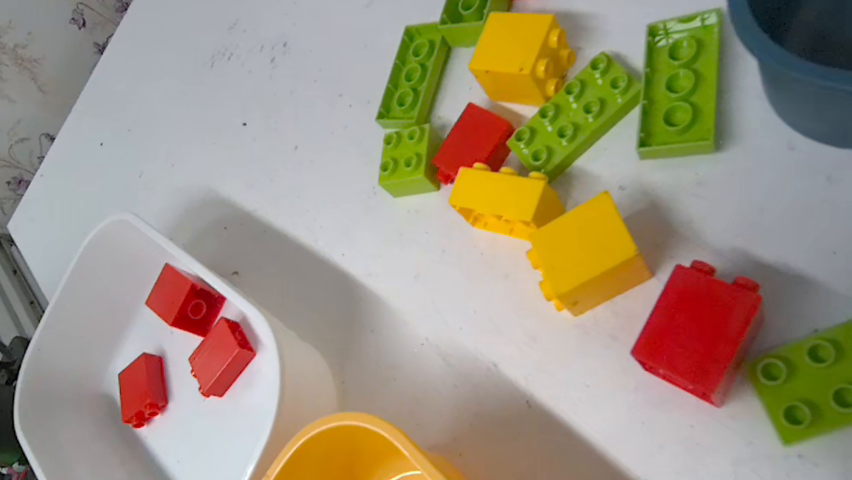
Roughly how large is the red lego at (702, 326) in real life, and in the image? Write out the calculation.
Real size ≈ 4.1 cm
Edges: (672, 384), (726, 281)
Size in the image = √((726 - 672)² + (384 - 281)²) = 116 px
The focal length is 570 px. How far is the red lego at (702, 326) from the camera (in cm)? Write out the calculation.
Distance from the camera = focal length × real size / size in the image = 570 × 4.1 / 116 = 20.1 cm
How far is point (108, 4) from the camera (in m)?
0.678
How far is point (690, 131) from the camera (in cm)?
25.6
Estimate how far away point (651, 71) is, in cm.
27.3
